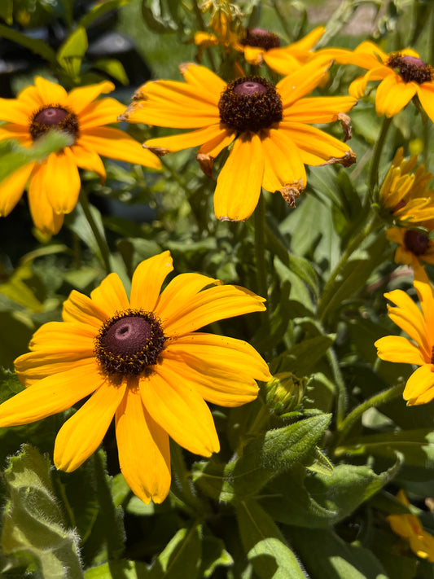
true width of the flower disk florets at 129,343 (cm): 1.9
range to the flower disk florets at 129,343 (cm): 26.5
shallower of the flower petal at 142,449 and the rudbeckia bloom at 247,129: flower petal
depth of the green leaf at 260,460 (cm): 28.3
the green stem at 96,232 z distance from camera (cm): 34.5
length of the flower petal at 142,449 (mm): 35
